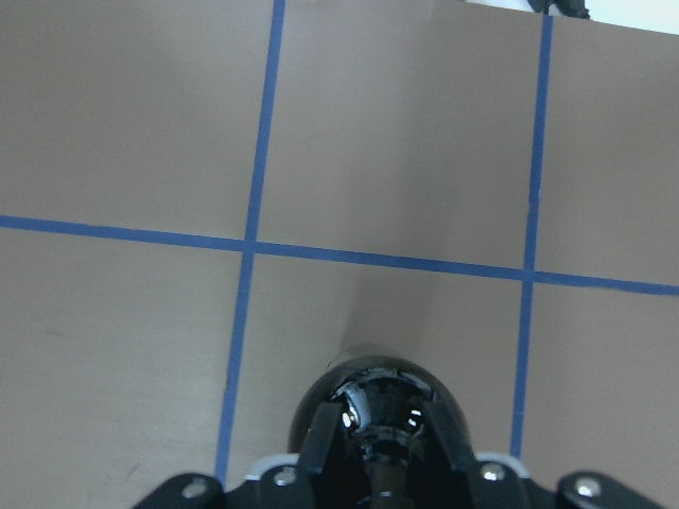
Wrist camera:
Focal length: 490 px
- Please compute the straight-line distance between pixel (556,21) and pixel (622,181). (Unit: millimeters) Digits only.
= 158
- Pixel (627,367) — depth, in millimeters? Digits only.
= 429
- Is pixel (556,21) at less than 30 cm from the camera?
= Nope.
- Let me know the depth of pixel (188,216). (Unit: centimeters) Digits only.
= 40.7
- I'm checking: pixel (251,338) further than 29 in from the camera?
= Nope.
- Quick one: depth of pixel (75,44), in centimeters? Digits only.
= 41.0
